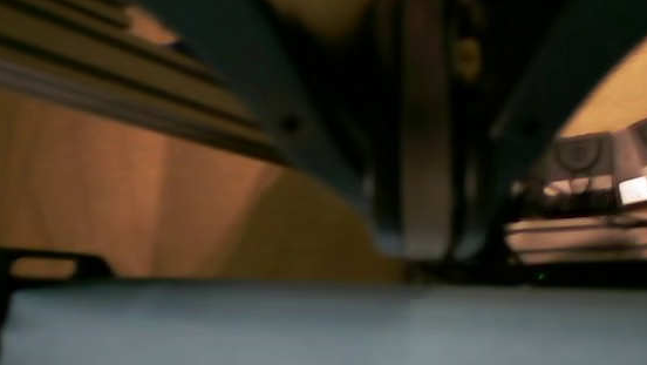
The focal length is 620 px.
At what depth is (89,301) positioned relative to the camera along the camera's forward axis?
33.7 cm

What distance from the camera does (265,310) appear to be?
26.7cm

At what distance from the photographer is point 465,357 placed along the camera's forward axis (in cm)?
21.1

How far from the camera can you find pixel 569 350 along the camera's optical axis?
19.1cm

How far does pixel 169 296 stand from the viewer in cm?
30.5

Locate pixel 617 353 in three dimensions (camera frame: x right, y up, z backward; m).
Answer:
(0.088, -0.052, -0.182)

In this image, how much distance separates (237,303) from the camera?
0.911 ft

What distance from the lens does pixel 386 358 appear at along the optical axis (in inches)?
9.04

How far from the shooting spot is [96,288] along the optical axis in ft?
1.130

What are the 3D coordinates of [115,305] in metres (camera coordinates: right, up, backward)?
(-0.099, -0.059, -0.325)

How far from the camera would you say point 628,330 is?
0.182 meters

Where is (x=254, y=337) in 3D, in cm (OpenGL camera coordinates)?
(-2.8, -6.4, -26.8)
